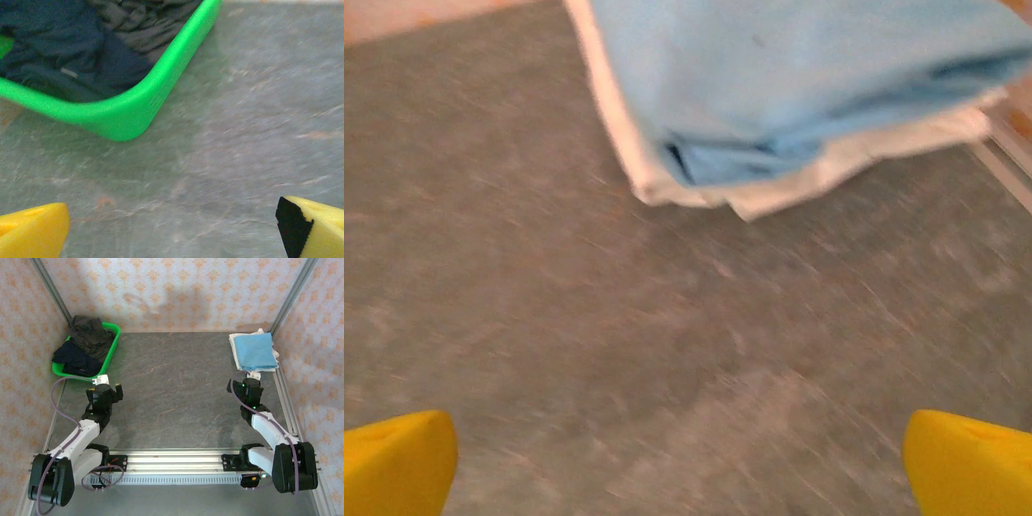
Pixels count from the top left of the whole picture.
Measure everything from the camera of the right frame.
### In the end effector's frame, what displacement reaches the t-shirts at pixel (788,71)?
Head 5.2 cm to the right, 6.2 cm up and 16.3 cm forward.

